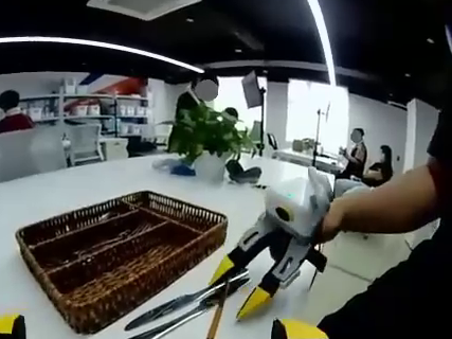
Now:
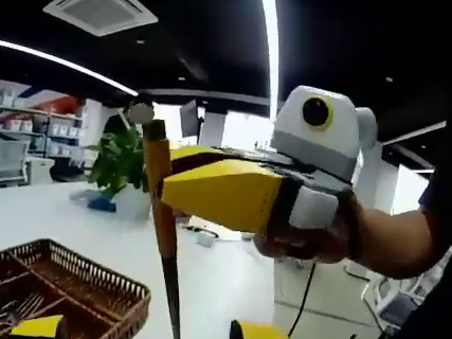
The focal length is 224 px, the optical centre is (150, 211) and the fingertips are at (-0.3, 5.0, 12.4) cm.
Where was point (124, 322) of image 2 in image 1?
[210, 233]
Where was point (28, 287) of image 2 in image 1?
[137, 219]
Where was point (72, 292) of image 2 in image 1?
[173, 218]
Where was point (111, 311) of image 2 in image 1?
[201, 230]
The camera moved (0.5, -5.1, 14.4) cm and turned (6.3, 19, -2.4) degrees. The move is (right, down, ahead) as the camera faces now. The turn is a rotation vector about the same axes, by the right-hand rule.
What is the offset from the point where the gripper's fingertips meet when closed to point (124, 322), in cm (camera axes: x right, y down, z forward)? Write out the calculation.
Match in image 1: (210, 233)
Lens distortion: too large to triangulate
Estimated depth ≈ 24.0 cm
Right of the camera ≈ -3.1 cm
Down from the camera ≈ 13.1 cm
From the fingertips = (right, down, depth) - fingertips = (-3.1, 13.1, 24.0) - (-0.3, 5.0, 12.4) = (-2.8, 8.1, 11.6) cm
Would closing now pinch that exact spot? no
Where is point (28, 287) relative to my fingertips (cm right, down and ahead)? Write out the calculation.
Match in image 1: (137, 219)
Lens distortion: too large to triangulate
Estimated depth ≈ 29.1 cm
Right of the camera ≈ -18.8 cm
Down from the camera ≈ 11.6 cm
From the fingertips = (right, down, depth) - fingertips = (-18.8, 11.6, 29.1) - (-0.3, 5.0, 12.4) = (-18.5, 6.6, 16.7) cm
Would closing now pinch that exact spot? no
